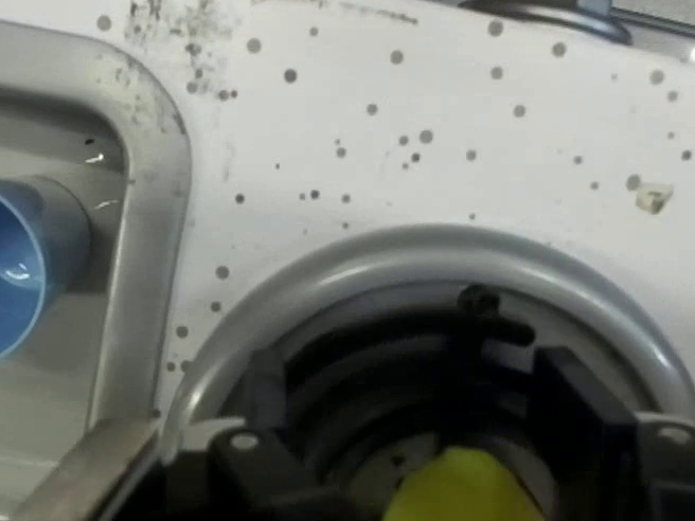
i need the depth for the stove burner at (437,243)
17.4 centimeters

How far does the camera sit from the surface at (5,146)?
24.0 centimeters

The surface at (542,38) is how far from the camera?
17.7 centimeters

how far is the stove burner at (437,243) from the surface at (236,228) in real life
4.6 centimeters

